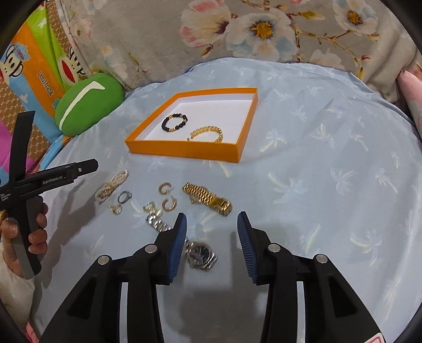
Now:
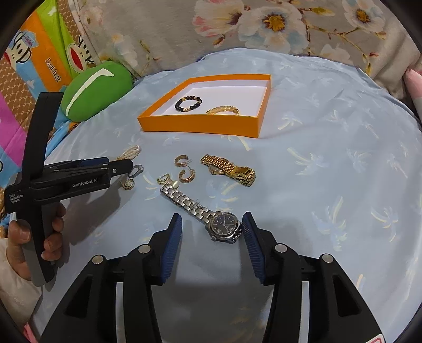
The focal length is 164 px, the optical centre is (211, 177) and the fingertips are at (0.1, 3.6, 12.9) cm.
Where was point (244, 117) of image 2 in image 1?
[223, 143]
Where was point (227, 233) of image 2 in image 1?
[202, 263]
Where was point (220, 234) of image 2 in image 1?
[196, 263]
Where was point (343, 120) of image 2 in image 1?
[330, 136]
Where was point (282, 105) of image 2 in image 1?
[267, 122]
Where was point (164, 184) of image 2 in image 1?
[149, 213]
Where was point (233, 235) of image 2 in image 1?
[207, 265]
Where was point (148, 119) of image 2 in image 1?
[134, 143]
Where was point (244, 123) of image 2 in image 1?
[224, 148]
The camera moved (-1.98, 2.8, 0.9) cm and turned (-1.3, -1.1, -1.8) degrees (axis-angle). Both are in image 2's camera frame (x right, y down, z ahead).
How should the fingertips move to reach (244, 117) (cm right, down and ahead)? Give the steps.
Same point in image 1: (223, 143)
Lens distortion: too large to triangulate
Depth ≈ 18.4 cm
Right of the camera ≈ 3.9 cm
Down from the camera ≈ -7.3 cm
From the fingertips = (right, down, depth) - fingertips = (3.9, -7.3, 18.4) - (0.1, 3.6, 12.9) = (3.8, -10.9, 5.5) cm
Would the fingertips close on that exact spot? no
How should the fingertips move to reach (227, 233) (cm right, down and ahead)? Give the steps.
Same point in image 1: (202, 263)
Lens distortion: too large to triangulate
Depth ≈ 12.1 cm
Right of the camera ≈ 1.2 cm
Down from the camera ≈ 4.3 cm
From the fingertips = (right, down, depth) - fingertips = (1.2, 4.3, 12.1) - (0.1, 3.6, 12.9) = (1.1, 0.7, -0.8) cm
Would the fingertips close on that exact spot? yes
